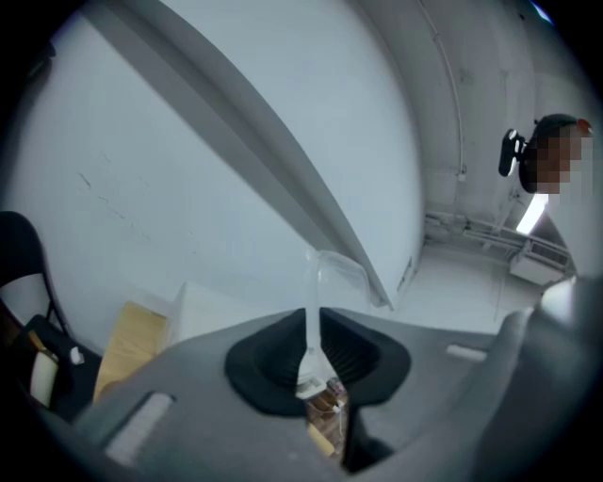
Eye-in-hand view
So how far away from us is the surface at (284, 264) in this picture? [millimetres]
Estimated at 735 millimetres.
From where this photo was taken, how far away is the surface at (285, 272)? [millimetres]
I'd estimate 750 millimetres.
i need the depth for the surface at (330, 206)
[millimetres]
The camera is 642 millimetres from the surface at (330, 206).
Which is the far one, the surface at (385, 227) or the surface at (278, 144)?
The surface at (385, 227) is deeper.
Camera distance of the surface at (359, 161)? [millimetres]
Maybe 592 millimetres.
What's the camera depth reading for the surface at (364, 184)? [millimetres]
It's 659 millimetres away.
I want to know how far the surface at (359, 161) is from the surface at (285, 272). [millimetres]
The distance is about 673 millimetres.
